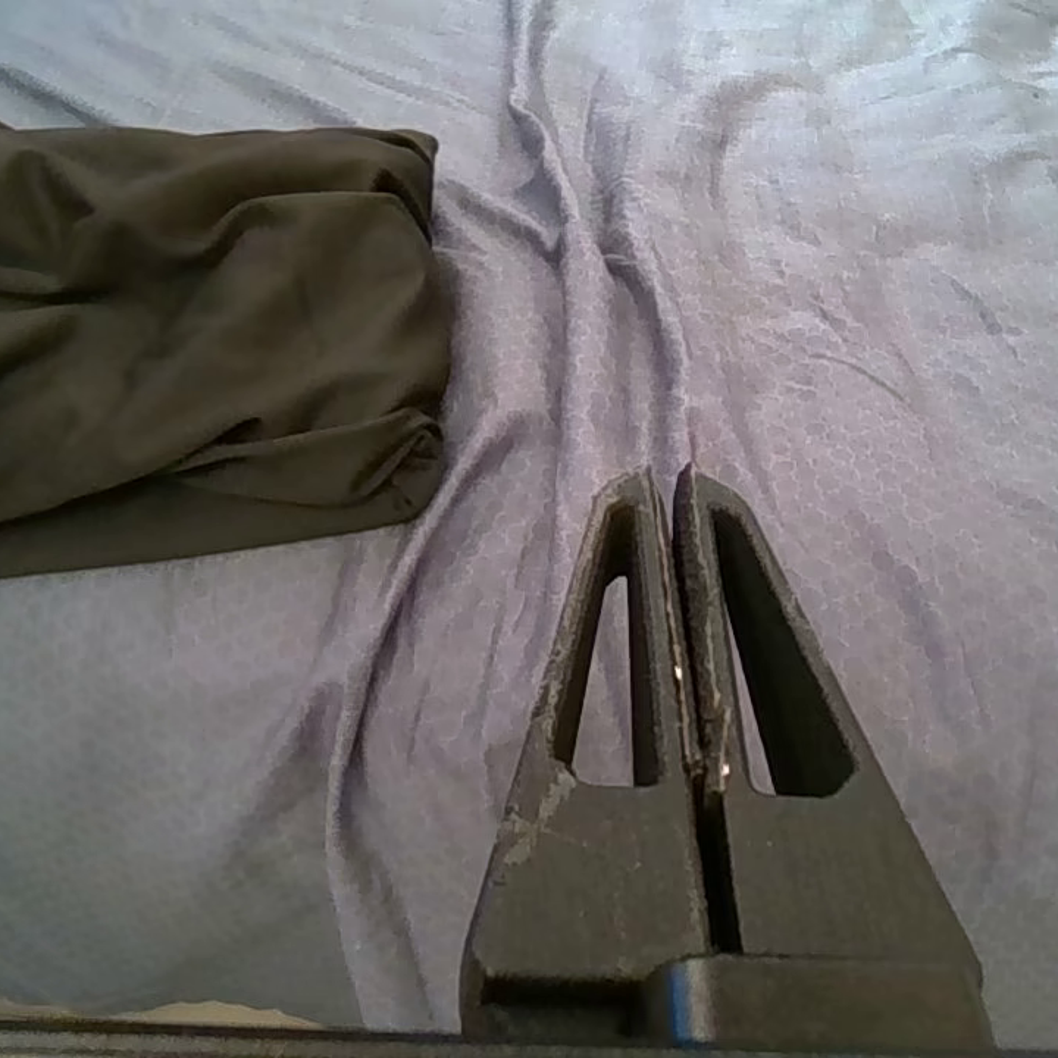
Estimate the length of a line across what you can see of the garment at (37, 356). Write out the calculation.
Real size ≈ 15.5 cm
Opposite edges: (17, 129), (57, 570)
Apparent size = sqrt((57 - 17)^2 + (570 - 129)^2) = 443 px
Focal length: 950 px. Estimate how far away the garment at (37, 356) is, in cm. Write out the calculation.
Depth = focal length * real size / apparent size = 950 * 15.5 / 443 = 33.2 cm
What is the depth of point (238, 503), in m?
0.31
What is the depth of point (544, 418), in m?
0.33
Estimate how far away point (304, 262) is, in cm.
31.7
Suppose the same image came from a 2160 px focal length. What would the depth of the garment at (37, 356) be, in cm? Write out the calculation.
Depth = focal length * real size / apparent size = 2160 * 15.5 / 443 = 75.6 cm
